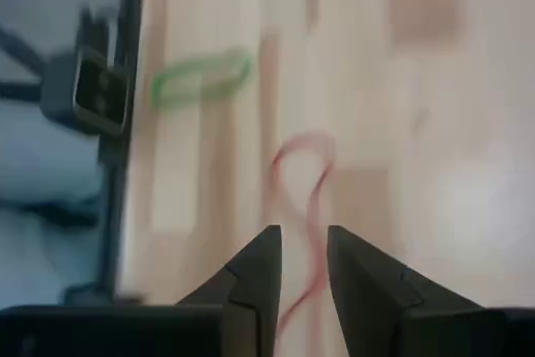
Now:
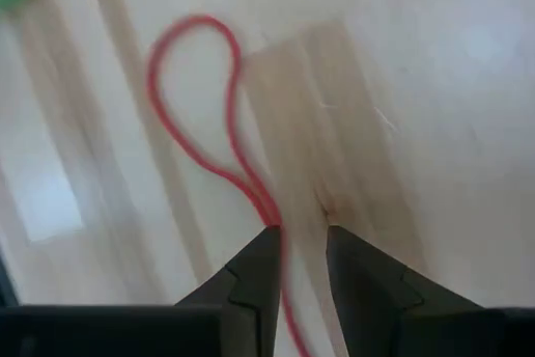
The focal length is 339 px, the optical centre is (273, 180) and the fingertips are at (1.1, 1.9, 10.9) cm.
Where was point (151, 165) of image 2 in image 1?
[256, 212]
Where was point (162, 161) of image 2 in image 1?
[263, 211]
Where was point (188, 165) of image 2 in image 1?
[279, 217]
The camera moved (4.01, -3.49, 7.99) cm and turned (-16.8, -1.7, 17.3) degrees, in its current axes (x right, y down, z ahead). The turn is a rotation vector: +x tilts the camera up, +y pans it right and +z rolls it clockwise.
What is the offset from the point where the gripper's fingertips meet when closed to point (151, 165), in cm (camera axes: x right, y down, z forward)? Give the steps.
Match in image 1: (256, 212)
Lens distortion: small
Corrected for the turn = (256, 212) rotated by (16.8, 1.7, -17.3) degrees = (261, 115)
Shift in x = 261 - 151 = 110 px
Pixels from centre = 261 - 273 = -12 px
Depth = (focal length × move right - pixels from centre × move ahead) / shift = (339 × 4.01 - (-12) × 7.99) / 110 = (1359.39 - (-95.88)) / 110 = 1455.27 / 110 = 13.2 cm
Right of the camera = (x - centre x) × depth / focal length = (151 - 273) × 13.2 / 339 = -4.8 cm
Down from the camera = (y - centre y) × depth / focal length = (165 - 180) × 13.2 / 339 = -0.6 cm
Offset = (right, down, depth) - fingertips = (-4.8, -0.6, 13.2) - (1.1, 1.9, 10.9) = (-5.9, -2.5, 2.3) cm
If I closed now, would that point be between the fingertips? no
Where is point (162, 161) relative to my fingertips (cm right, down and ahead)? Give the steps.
Match in image 1: (263, 211)
Lens distortion: small
Corrected for the turn = (263, 211) rotated by (16.8, 1.7, -17.3) degrees = (268, 112)
Shift in x = 268 - 162 = 106 px
Pixels from centre = 268 - 273 = -5 px
Depth = (focal length × move right - pixels from centre × move ahead) / shift = (339 × 4.01 - (-5) × 7.99) / 106 = (1359.39 - (-39.95)) / 106 = 1399.34 / 106 = 13.2 cm
Right of the camera = (x - centre x) × depth / focal length = (162 - 273) × 13.2 / 339 = -4.3 cm
Down from the camera = (y - centre y) × depth / focal length = (161 - 180) × 13.2 / 339 = -0.7 cm
Offset = (right, down, depth) - fingertips = (-4.3, -0.7, 13.2) - (1.1, 1.9, 10.9) = (-5.4, -2.6, 2.3) cm
If I closed now, would that point be between the fingertips? no
